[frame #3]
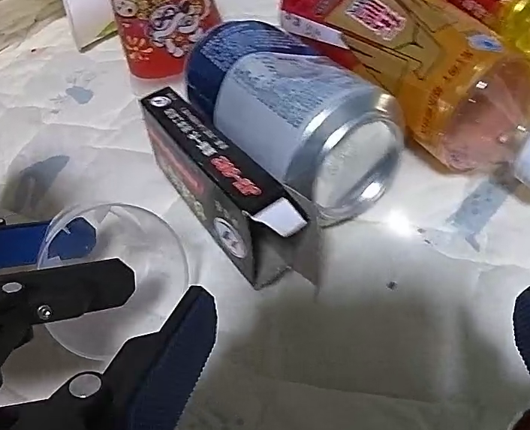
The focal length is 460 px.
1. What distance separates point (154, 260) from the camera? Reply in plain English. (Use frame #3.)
Relative to the camera, point (154, 260) sits at a depth of 21.0 cm.
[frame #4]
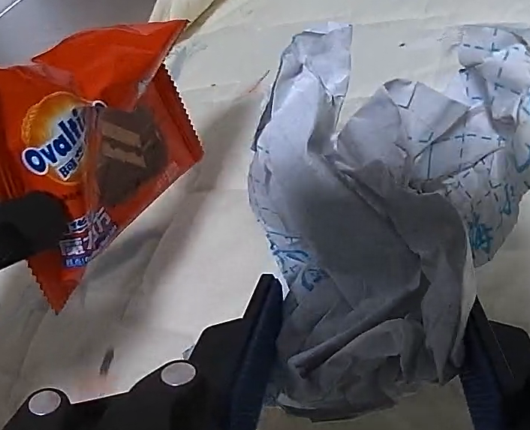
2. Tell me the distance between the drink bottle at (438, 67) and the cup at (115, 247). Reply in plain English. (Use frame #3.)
The estimated distance from the cup at (115, 247) to the drink bottle at (438, 67) is 16.5 cm.
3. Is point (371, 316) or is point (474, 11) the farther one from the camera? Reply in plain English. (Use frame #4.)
Of the two, point (371, 316) and point (474, 11), the farther is point (474, 11).
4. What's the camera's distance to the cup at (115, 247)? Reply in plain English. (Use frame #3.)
The cup at (115, 247) appears at a camera distance of 21.0 cm.
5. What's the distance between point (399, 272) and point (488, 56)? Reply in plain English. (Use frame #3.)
The distance separating point (399, 272) and point (488, 56) is roughly 9.8 cm.
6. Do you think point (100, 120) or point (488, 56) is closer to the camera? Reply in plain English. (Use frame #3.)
Of point (100, 120) and point (488, 56), the lower depth value goes to point (488, 56).
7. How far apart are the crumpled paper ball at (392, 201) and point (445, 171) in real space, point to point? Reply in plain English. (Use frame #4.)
In the real scene, the crumpled paper ball at (392, 201) and point (445, 171) are separated by 1.2 cm, point to point.
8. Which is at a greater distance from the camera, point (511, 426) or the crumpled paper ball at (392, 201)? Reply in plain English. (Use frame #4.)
Comparing how far point (511, 426) and the crumpled paper ball at (392, 201) are from the camera, the farther is the crumpled paper ball at (392, 201).
